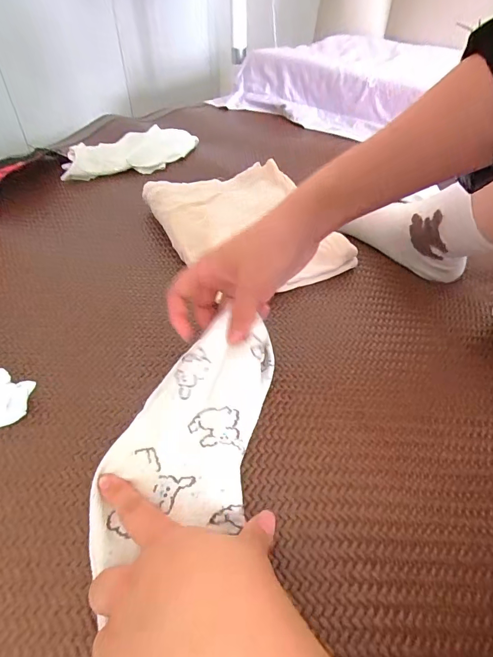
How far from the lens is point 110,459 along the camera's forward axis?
260 mm

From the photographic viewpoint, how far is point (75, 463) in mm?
271

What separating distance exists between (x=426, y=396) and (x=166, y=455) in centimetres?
21.6

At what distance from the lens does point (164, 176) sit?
621 millimetres

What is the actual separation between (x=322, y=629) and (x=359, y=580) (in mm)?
34

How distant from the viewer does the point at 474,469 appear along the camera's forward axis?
28.6 cm

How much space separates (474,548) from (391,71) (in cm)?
100.7

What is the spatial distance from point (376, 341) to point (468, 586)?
19.7 cm

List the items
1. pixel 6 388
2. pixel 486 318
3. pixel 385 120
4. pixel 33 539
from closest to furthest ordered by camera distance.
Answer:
pixel 33 539 < pixel 6 388 < pixel 486 318 < pixel 385 120

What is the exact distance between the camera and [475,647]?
210 mm

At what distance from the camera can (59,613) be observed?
0.213 metres

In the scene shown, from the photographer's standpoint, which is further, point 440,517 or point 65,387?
point 65,387

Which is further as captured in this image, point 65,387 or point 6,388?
point 65,387

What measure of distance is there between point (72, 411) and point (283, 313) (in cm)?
21.0

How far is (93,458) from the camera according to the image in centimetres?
27.3

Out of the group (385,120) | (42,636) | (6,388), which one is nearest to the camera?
(42,636)

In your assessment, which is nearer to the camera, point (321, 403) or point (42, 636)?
point (42, 636)

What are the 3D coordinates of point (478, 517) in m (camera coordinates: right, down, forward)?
(0.158, 0.128, 0.264)

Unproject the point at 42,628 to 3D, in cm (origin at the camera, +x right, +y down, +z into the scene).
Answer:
(-10.9, 16.0, 20.8)

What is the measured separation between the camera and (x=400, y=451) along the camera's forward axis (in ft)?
0.954

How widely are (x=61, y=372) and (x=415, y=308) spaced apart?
0.351 meters

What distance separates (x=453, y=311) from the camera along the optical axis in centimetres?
41.5

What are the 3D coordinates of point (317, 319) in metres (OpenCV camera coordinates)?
(0.070, -0.009, 0.386)
